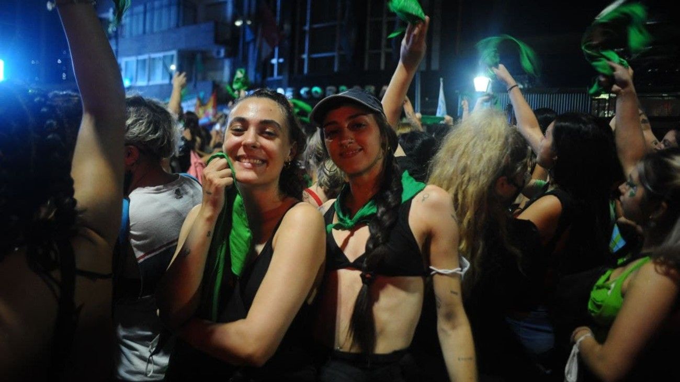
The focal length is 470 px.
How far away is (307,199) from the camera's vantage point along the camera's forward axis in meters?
3.32

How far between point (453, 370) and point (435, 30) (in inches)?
595

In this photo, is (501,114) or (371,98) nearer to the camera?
(371,98)

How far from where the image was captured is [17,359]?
1.29 m

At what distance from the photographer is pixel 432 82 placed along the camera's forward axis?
15680 millimetres

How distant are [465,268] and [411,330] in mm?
384

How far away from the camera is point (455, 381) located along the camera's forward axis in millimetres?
2016

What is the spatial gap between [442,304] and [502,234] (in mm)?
739

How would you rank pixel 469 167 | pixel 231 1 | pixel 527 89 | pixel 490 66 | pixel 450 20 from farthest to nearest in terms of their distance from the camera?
pixel 231 1 > pixel 450 20 > pixel 527 89 > pixel 490 66 > pixel 469 167

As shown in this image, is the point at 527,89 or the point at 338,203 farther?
the point at 527,89

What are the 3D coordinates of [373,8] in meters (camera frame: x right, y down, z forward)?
(1.27, -6.96, 17.83)

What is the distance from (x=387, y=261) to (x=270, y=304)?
1.94 ft

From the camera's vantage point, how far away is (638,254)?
2156mm

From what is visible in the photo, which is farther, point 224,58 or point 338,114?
point 224,58

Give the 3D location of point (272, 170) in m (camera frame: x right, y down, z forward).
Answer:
(-0.32, -0.10, 2.18)

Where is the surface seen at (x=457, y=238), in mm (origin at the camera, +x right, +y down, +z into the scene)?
(543, 219, 2158)

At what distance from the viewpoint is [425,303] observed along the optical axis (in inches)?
97.7

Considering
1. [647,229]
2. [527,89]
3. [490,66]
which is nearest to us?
[647,229]

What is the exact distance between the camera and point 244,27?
23719mm

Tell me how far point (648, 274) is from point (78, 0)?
7.49 ft

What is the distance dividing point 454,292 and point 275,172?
988mm

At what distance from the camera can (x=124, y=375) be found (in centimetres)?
247

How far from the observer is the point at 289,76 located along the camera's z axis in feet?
66.0
